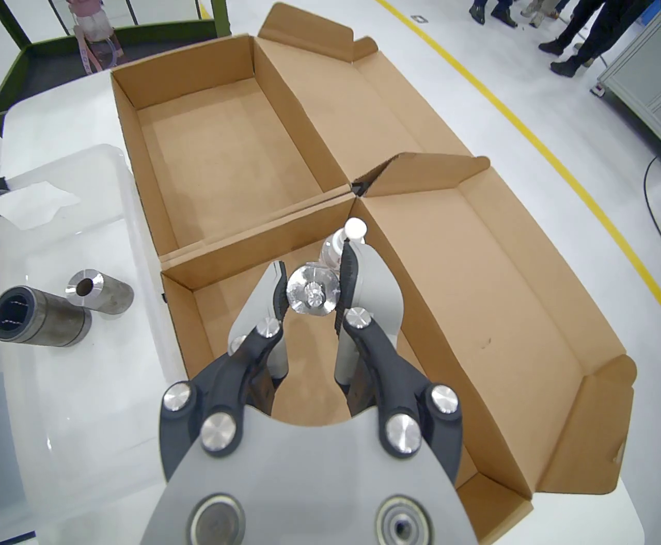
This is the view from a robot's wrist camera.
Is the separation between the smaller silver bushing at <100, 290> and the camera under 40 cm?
Yes.
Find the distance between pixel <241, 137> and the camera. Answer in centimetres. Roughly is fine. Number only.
37
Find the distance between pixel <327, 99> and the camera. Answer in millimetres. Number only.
342
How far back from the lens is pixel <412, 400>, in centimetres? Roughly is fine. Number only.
6
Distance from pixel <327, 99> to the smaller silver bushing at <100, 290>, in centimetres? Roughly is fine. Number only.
36
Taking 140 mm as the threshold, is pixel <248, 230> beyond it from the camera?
Yes.
